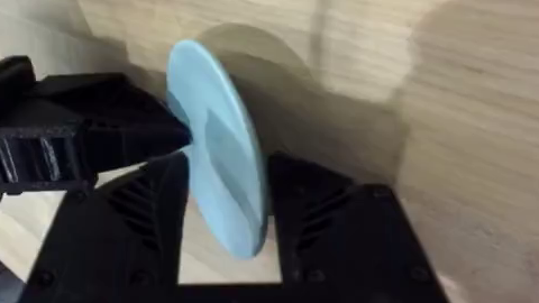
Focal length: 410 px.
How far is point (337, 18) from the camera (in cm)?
17.6
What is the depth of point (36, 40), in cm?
32.3
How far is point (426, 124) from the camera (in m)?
0.171
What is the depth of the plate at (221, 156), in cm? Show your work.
Real span ≈ 10.6 cm
Opposite edges: (191, 40), (249, 257)
Span in the image = sqrt((249 - 191)^2 + (257 - 40)^2) = 225 px
Distance from the camera = focal length * real span / span in the image = 410 * 10.6 / 225 = 19.3 cm
